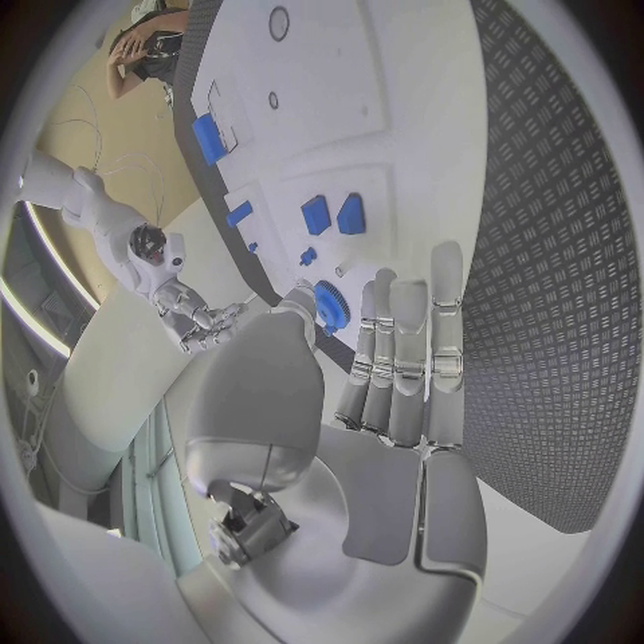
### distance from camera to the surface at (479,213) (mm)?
67 mm.

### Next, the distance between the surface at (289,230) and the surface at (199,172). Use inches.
18.1 in.

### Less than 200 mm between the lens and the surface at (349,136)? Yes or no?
Yes.

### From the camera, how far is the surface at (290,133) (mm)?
113 mm.

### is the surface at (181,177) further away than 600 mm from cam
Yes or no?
Yes.

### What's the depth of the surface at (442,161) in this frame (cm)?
6.5 cm.

